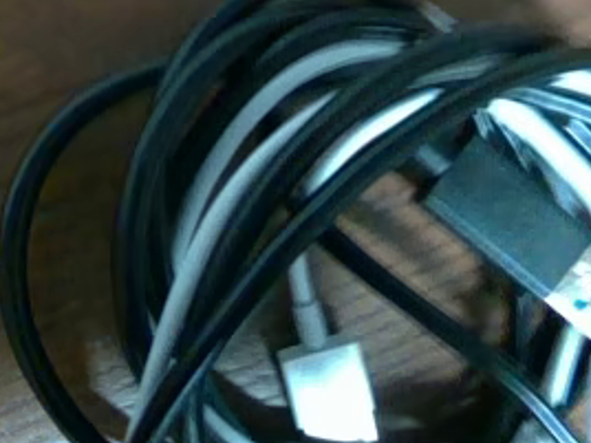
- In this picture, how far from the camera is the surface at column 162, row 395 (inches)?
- Looks like 3.7 in.
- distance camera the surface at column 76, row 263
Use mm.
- Its depth is about 116 mm.
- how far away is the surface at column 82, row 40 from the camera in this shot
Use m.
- It's about 0.115 m away.
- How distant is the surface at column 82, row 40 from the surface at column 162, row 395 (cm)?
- They're about 5.9 cm apart.
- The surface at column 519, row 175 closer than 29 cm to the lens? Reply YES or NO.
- YES.
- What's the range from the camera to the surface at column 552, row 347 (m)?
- I'd say 0.135 m.
